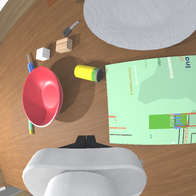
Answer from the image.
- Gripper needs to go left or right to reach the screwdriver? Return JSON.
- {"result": "left"}
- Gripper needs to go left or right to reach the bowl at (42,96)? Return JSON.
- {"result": "left"}
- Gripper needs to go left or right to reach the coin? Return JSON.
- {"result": "left"}
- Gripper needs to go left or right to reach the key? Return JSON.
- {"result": "left"}
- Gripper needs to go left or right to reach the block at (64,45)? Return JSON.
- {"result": "left"}
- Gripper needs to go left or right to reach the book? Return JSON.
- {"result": "right"}
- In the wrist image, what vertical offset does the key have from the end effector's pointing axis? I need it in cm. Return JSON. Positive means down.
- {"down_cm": -19.5}
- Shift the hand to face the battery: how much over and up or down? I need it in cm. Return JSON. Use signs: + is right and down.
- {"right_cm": 0.1, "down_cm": -8.4}
